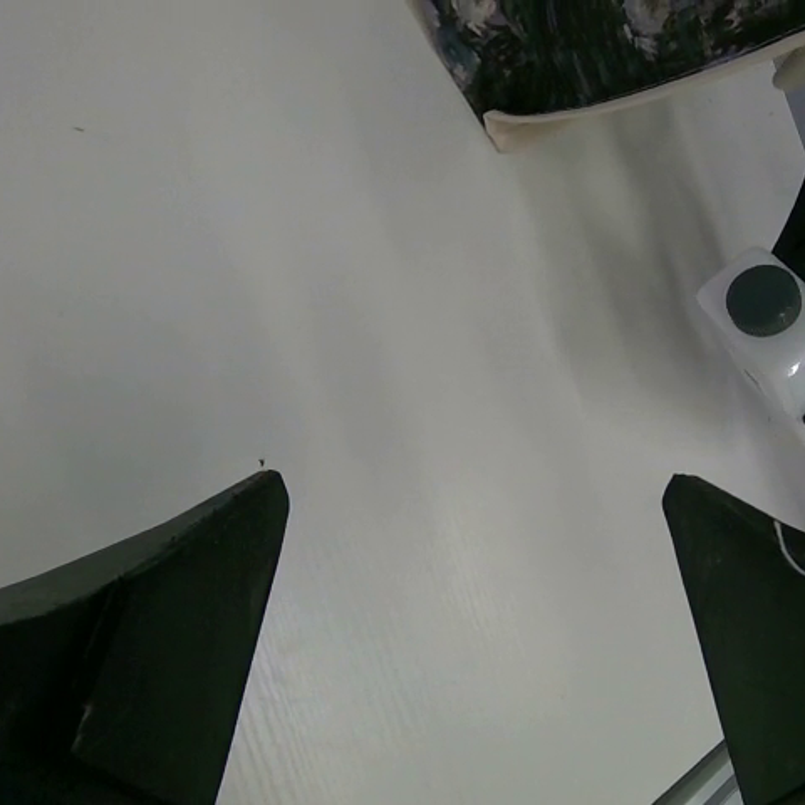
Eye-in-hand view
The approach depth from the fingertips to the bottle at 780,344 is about 0.174 metres.
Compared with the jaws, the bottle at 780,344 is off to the right.
